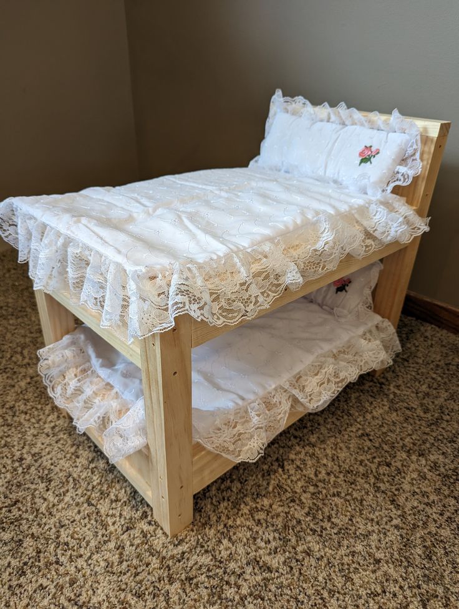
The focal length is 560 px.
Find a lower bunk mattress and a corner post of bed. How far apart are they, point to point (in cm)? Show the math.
Lower bunk mattress: pixel (223, 378), depth ≈ 77.4 cm
Corner post of bed: pixel (420, 204), depth ≈ 85.8 cm
Offset across the image ≈ 39.2 cm
Depth offset = 85.8 - 77.4 = 8.4 cm
Straight-line distance = sqrt(offset across the image^2 + depth offset^2) = sqrt(39.2^2 + 8.4^2) = 40.1 cm
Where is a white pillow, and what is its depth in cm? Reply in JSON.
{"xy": [340, 145], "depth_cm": 87.9}
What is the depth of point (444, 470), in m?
0.793
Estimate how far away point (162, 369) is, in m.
0.589
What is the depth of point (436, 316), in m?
1.086
